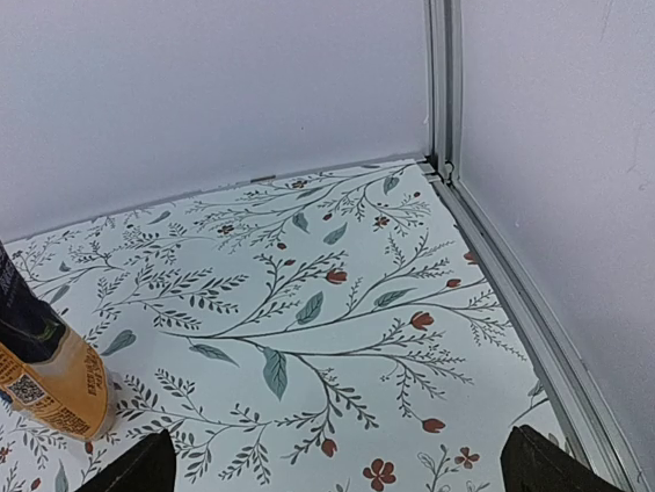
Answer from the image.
Operator: Roughly how far is the point at (271,116) from the point at (457,487) in the actual scene? Round it. Spell it out.
Robot: thirty-nine centimetres
Operator: What's the depth of the point at (271,116) in this frame? Round it. Spell it out.
Robot: forty-two centimetres
Operator: How far away from the viewer does the point at (457,487) sit? Round it. Spell it out.
Robot: sixteen centimetres
Operator: which of the point at (85,205) and the point at (334,347) does the camera see from farther away
Robot: the point at (85,205)
Operator: If you measured straight from the point at (85,205) to the point at (52,443) with a ruler, what would you get? Round it. Spell it out.
Robot: thirty-three centimetres
Operator: how far away is the point at (146,413) from the camera in this shot
Round it. Spell it out.
Robot: twenty-two centimetres
Operator: The point at (628,477) — depth? Round it. Spell it out.
Robot: fifteen centimetres
